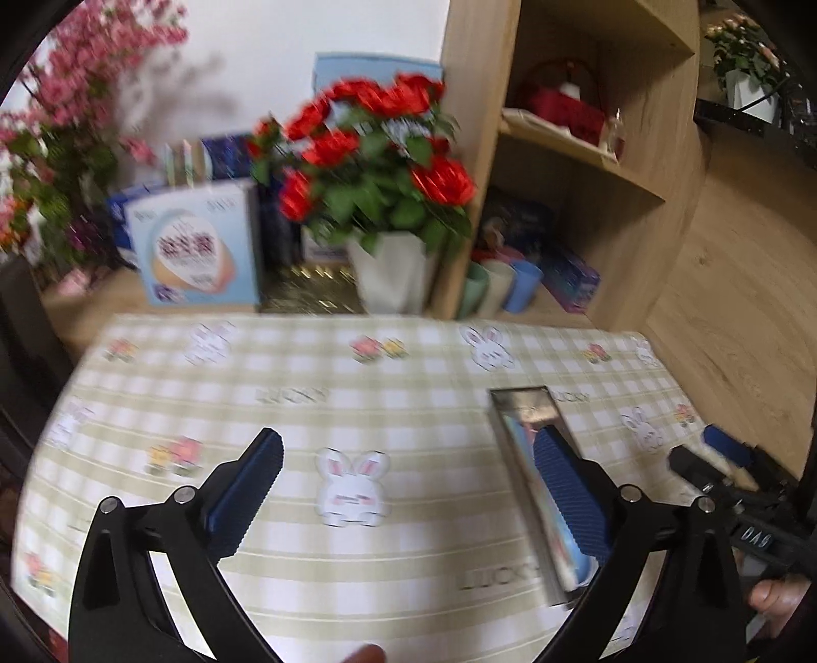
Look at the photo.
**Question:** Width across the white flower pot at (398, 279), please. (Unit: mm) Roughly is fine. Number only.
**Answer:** 135

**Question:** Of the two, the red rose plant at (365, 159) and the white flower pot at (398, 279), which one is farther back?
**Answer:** white flower pot

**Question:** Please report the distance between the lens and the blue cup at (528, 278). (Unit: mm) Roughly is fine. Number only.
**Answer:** 597

